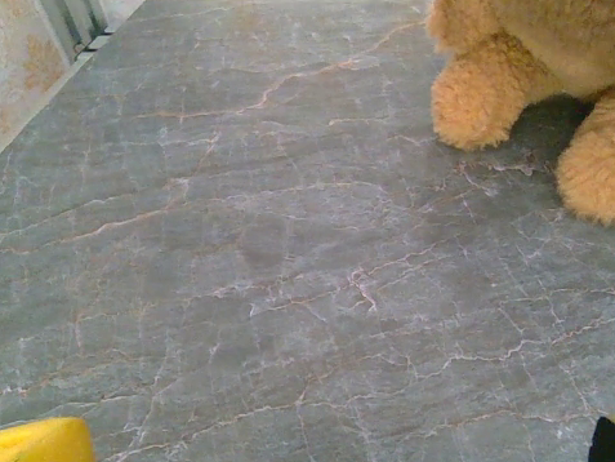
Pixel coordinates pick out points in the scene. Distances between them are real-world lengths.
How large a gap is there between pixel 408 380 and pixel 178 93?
0.243 metres

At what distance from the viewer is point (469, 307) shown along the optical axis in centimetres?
19.4

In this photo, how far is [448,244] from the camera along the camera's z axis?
21.9 cm

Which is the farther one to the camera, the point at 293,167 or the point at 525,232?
the point at 293,167

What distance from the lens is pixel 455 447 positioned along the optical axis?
157 millimetres

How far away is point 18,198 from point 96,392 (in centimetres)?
13.9

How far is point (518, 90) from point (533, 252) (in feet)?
0.258

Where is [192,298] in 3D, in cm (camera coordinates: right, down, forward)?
(-4.8, 2.8, 21.3)

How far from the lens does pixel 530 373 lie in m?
0.172

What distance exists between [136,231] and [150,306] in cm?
4.8

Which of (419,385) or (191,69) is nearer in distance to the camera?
(419,385)

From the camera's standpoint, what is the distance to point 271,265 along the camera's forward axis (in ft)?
0.726

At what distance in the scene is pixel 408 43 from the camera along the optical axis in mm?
352

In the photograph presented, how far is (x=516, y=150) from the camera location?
0.847ft

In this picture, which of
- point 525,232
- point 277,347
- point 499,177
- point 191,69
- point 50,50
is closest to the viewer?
point 277,347

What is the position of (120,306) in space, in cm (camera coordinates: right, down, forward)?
(-7.8, 3.2, 21.5)

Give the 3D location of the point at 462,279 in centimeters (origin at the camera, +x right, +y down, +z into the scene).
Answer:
(6.4, 2.0, 20.5)

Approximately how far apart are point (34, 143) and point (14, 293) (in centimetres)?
12.0

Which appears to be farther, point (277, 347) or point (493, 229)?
point (493, 229)

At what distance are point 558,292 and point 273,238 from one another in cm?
12.3

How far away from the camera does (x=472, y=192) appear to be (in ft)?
0.787

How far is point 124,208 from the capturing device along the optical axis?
0.851 feet

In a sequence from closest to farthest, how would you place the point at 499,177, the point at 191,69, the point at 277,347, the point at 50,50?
the point at 277,347, the point at 499,177, the point at 191,69, the point at 50,50
